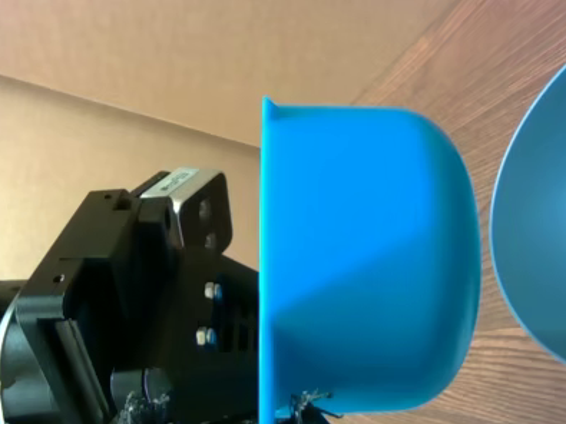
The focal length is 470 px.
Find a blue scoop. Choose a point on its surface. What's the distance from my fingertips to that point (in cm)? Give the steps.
Where the fingertips would meet: at (228, 423), depth ≈ 9.5 cm
Blue scoop: at (371, 257), depth ≈ 8.7 cm
Forward = object depth - fingertip depth = 8.7 - 9.5 = -0.8 cm
Right of the fingertips ≈ 2.7 cm
Down from the fingertips ≈ -3.4 cm
Straight-line distance = √(forward² + right² + down²) = √((-0.8)² + 2.7² + (-3.4)²) = 4.4 cm
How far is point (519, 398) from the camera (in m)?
0.34
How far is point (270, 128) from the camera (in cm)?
9.5
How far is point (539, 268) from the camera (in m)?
0.26
